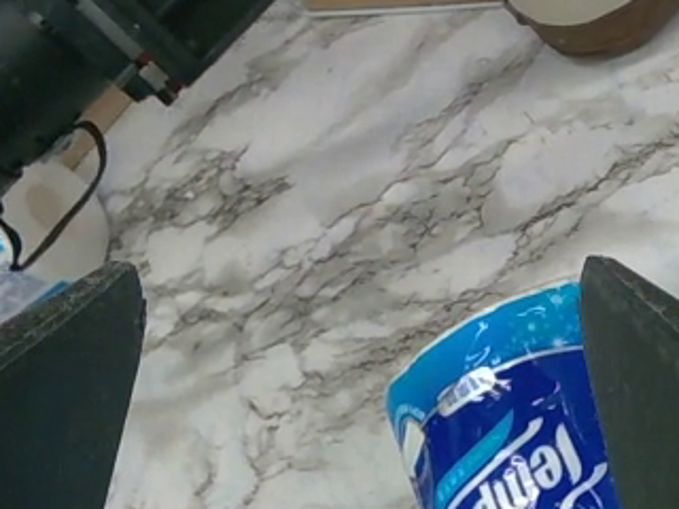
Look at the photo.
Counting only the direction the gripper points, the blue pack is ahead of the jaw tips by 3.7 cm.
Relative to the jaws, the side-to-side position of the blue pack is 4.0 cm to the right.
